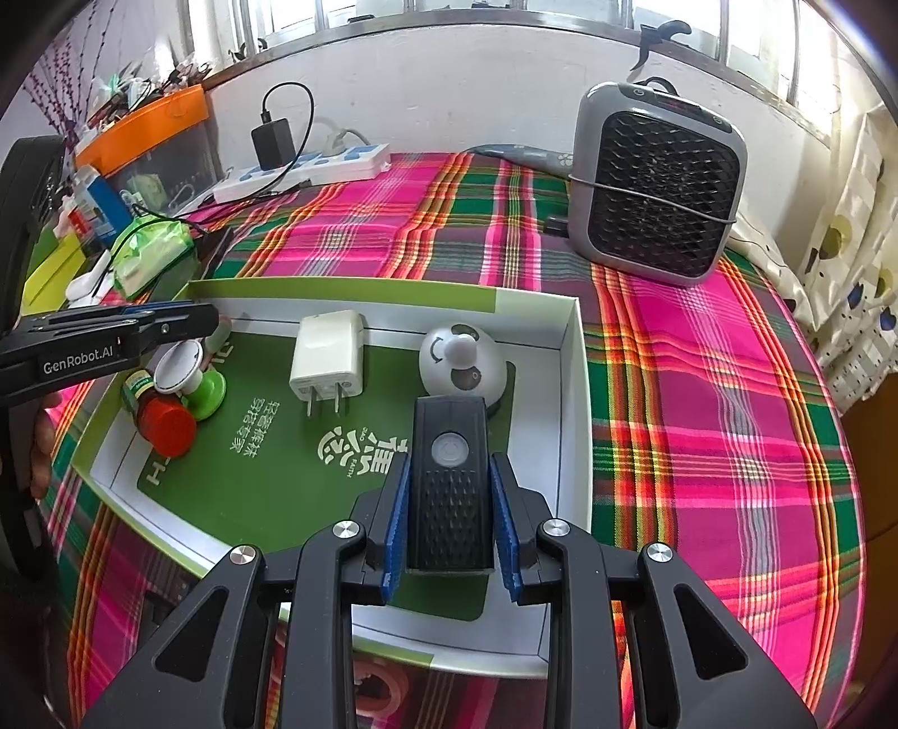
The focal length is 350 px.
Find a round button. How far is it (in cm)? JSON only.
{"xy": [449, 448], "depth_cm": 11.5}
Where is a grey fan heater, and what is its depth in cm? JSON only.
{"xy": [656, 179], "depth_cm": 15.2}
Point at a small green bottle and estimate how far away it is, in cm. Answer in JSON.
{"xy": [193, 382], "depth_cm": 14.0}
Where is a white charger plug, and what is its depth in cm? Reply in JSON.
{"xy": [325, 353], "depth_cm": 14.9}
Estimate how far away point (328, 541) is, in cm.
7.2
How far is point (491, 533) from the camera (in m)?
0.097
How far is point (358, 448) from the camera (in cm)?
14.1
